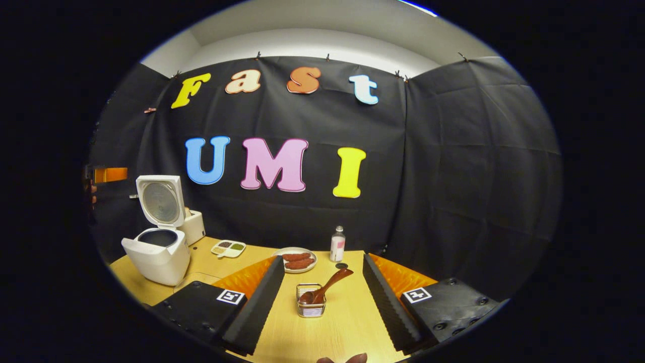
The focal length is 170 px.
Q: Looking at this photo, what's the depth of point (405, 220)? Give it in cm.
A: 88.5 centimeters
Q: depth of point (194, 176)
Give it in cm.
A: 74.0 centimeters
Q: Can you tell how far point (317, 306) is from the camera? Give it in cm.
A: 29.8 centimeters
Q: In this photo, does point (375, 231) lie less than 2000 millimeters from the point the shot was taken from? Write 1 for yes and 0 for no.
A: 1
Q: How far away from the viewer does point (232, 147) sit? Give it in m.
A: 0.777 meters
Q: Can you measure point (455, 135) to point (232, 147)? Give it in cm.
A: 125.1 centimeters
